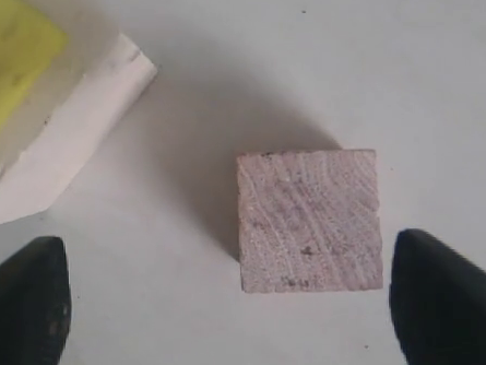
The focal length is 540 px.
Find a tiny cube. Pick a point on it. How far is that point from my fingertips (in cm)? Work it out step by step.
Where the fingertips would meet: pixel (231, 275), depth ~ 12.0 cm
Tiny cube: pixel (309, 234), depth ~ 18.8 cm
Forward = object depth - fingertip depth = 18.8 - 12.0 = 6.8 cm
Right of the fingertips ~ 2.8 cm
Down from the fingertips ~ 0.5 cm
Total distance = sqrt(forward**2 + right**2 + down**2) = sqrt(6.8**2 + 2.8**2 + 0.5**2) = 7.4 cm
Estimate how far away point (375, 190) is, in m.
0.187
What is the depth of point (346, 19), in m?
0.245
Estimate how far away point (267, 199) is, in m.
0.190
